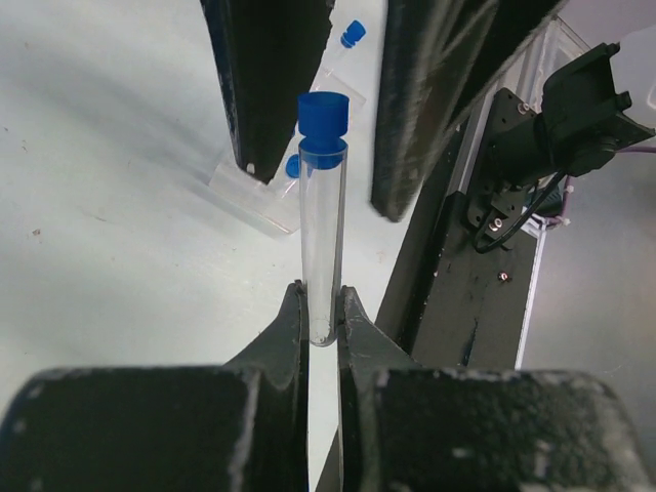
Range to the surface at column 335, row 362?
It's about 8.1cm away.
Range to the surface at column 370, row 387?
Somewhere near 3.8cm.
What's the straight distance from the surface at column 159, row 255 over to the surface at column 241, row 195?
Roughly 7.7cm.
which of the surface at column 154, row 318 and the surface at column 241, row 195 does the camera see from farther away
The more distant is the surface at column 241, row 195.
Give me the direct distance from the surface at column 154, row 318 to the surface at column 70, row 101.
approx 16.3cm
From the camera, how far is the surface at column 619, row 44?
Somewhere near 31.7cm.
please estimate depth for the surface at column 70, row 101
I'd say 27.7cm.
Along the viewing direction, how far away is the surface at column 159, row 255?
Its depth is about 28.0cm.
